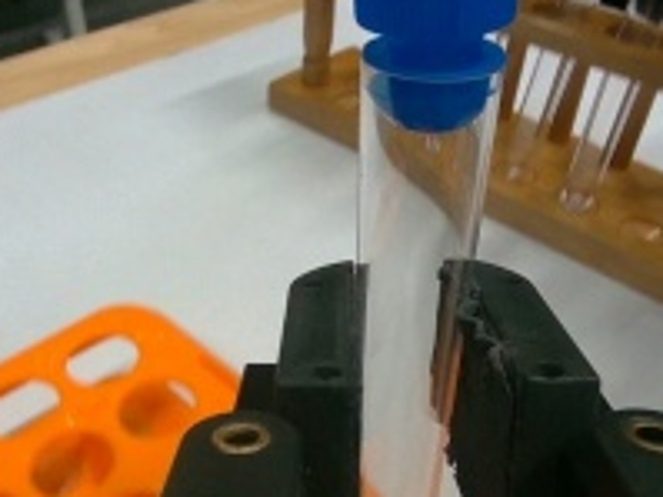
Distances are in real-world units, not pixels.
the spot at (351, 368) to the spot at (401, 361) dist: 0.7 centimeters.
the spot at (341, 415) to the spot at (158, 368) dist: 11.4 centimeters.
the spot at (544, 335) to the spot at (394, 438) dist: 2.2 centimeters.
the spot at (158, 368) vs the spot at (341, 415) nearer camera: The spot at (341, 415).
farther object (the spot at (104, 235) | the spot at (544, 335)): The spot at (104, 235).
the spot at (394, 438) depth value: 8.6 centimeters.
the spot at (351, 368) depth from viewpoint: 7.5 centimeters.
